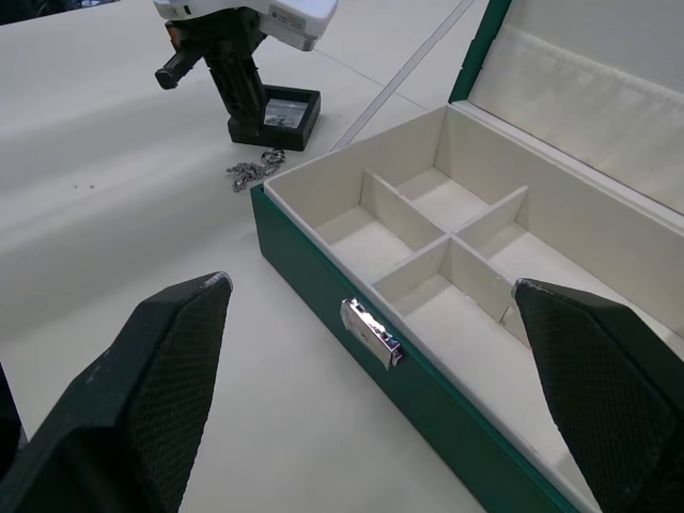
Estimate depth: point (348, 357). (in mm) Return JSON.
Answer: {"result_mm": 234}
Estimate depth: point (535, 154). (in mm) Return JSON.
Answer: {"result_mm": 271}
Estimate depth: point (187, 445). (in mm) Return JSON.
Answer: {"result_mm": 73}
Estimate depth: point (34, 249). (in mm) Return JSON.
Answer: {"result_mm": 283}
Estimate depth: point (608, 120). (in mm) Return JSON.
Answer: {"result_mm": 257}
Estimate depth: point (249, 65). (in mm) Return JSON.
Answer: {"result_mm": 313}
